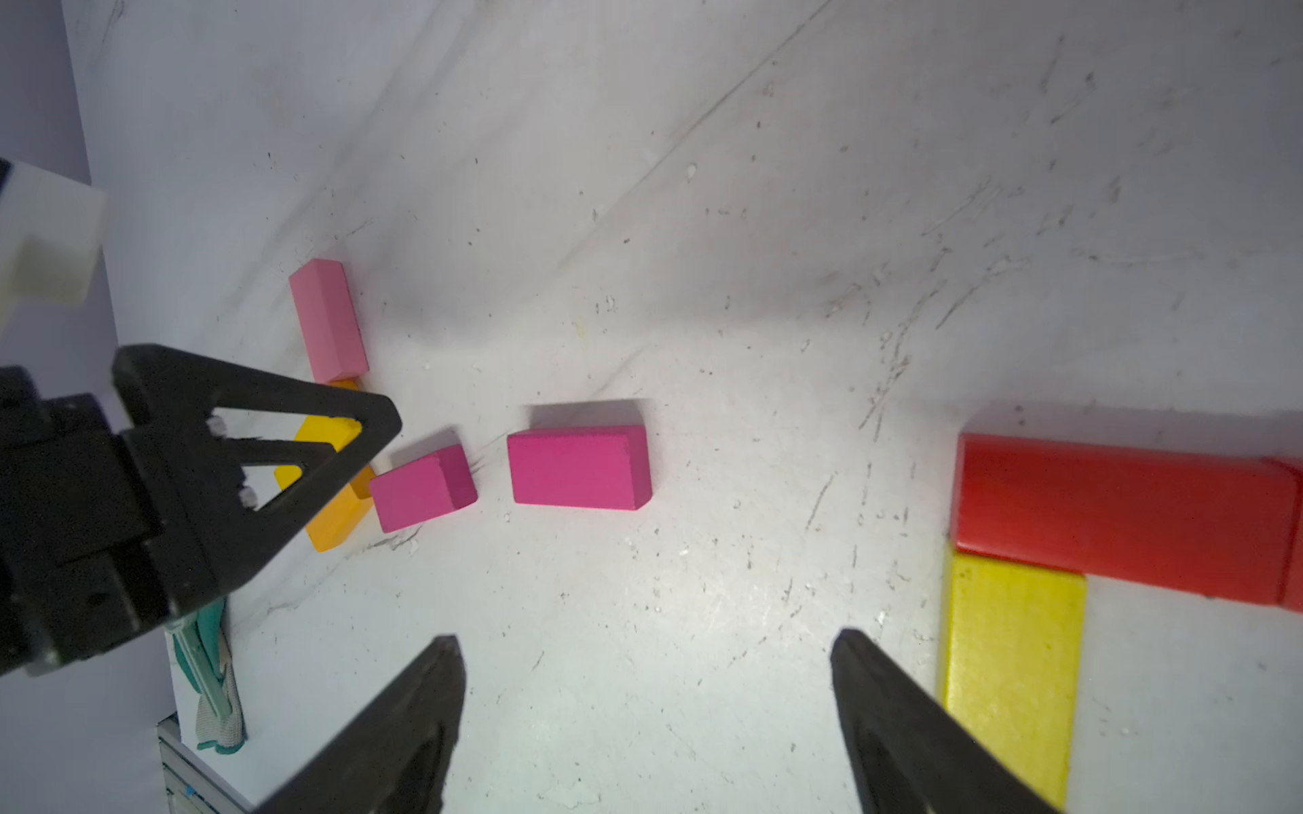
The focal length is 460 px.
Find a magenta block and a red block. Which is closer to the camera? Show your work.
Magenta block: at (586, 467), depth ≈ 18.1 cm
Red block: at (1178, 521), depth ≈ 10.8 cm
Depths: 10.8 < 18.1
Closer: red block
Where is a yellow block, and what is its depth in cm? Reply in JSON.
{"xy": [1011, 651], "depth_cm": 12.5}
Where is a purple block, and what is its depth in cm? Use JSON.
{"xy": [423, 490], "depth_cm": 22.8}
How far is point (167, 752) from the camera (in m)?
0.50
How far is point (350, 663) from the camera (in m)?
0.30
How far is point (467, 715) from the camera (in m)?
0.26
